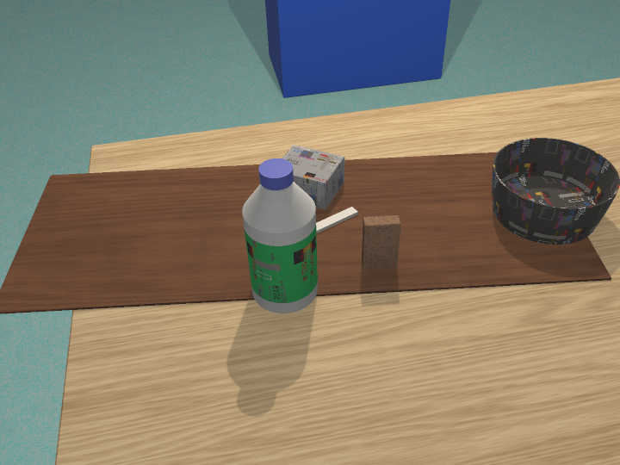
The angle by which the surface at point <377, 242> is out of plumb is 0 deg.
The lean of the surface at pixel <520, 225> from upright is 10 deg.
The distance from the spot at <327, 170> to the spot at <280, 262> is 19.3cm.
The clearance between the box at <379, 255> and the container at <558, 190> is 12.9cm.
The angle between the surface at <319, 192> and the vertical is 0 deg.
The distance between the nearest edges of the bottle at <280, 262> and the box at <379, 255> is 5.2cm.
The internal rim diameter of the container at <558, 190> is 13.0cm.
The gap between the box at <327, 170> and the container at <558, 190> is 17.2cm.
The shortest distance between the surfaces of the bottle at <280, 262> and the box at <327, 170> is 10.0cm.
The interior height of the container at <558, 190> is 5.0cm.
